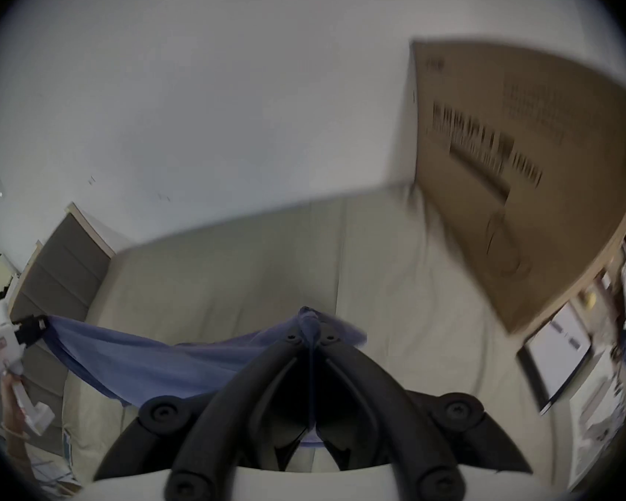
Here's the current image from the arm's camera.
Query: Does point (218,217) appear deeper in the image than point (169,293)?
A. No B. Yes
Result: B. Yes
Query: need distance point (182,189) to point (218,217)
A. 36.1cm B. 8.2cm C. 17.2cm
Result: C. 17.2cm
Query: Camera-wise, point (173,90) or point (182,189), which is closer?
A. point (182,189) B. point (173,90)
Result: B. point (173,90)
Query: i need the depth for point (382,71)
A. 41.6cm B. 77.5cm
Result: A. 41.6cm
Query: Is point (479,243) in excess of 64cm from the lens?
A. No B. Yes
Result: A. No
